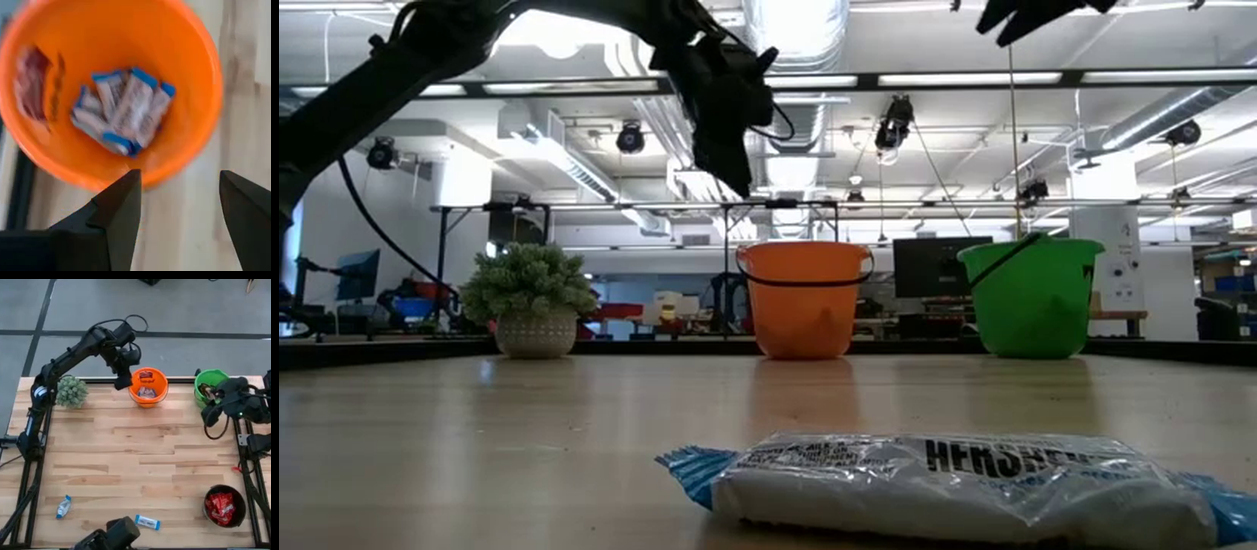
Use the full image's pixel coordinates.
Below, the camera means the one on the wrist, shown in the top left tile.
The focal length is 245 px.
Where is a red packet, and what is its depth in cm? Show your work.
Position in the image: (33, 79)
Edges: (29, 116), (33, 47)
Apparent size = sqrt((33 - 29)^2 + (116 - 47)^2) = 69 px
True size: about 5.5 cm
Distance = focal length * true size / apparent size = 245 * 5.5 / 69 = 19.5 cm
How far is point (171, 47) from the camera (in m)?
0.24
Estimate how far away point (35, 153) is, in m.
0.17
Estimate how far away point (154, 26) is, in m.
0.23
